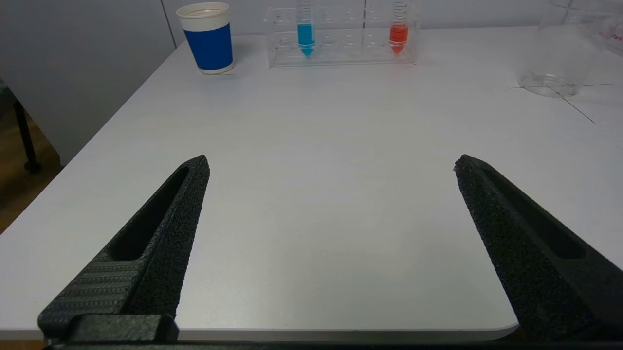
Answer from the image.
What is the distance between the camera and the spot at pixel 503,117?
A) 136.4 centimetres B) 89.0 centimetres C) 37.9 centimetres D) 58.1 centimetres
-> C) 37.9 centimetres
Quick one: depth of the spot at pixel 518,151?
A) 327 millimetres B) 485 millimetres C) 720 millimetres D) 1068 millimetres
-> A) 327 millimetres
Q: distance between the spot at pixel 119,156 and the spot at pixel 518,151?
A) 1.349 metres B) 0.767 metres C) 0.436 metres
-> C) 0.436 metres
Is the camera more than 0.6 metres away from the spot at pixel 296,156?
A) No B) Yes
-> A) No
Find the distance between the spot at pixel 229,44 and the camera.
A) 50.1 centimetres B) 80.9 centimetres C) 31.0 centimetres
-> A) 50.1 centimetres
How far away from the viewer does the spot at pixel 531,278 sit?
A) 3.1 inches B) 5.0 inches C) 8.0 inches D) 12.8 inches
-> A) 3.1 inches
